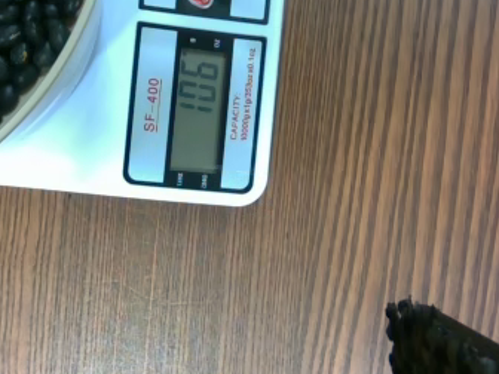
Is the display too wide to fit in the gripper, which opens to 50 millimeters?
No.

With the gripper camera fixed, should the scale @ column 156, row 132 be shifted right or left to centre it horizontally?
Right.

